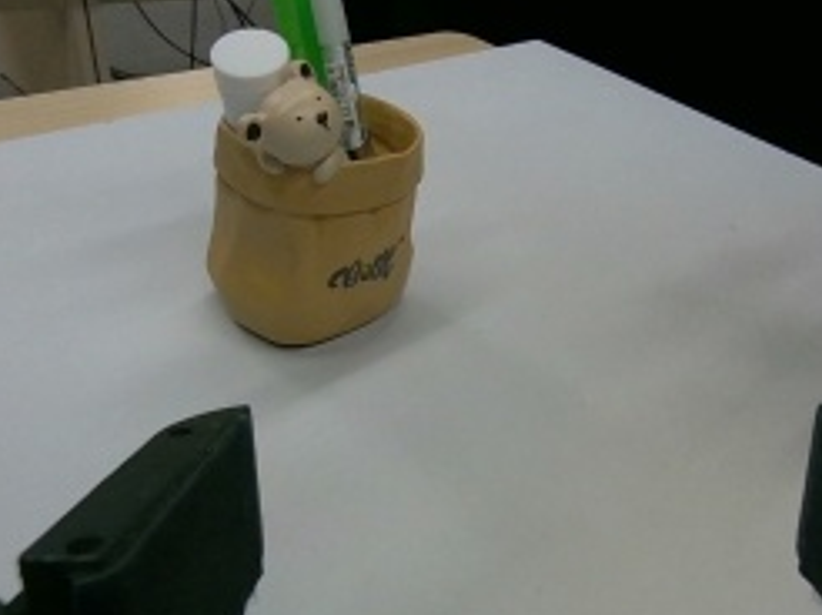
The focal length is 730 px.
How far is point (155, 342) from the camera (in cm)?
28.2
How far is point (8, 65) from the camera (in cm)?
174.0
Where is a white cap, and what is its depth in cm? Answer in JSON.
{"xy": [252, 51], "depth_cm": 23.5}
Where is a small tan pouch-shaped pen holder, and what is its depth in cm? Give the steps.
Location: (309, 238)
Edges: (214, 211), (408, 224)
Apparent size = √((408 - 214)² + (224 - 211)²) = 194 px
Physical size ≈ 7.3 cm
Depth = focal length · physical size / apparent size = 730 · 7.3 / 194 = 27.5 cm
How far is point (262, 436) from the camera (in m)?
0.256
